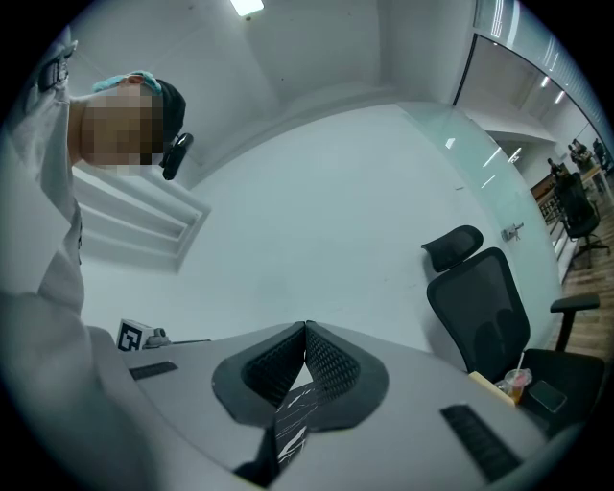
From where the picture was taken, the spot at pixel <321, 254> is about 784 mm away.
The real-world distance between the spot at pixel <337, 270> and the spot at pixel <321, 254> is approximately 121 mm.
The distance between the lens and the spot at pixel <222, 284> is 890 mm.
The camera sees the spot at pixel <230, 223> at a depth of 998 mm.
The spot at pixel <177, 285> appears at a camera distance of 1011 mm.
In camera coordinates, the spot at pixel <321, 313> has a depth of 707 mm.
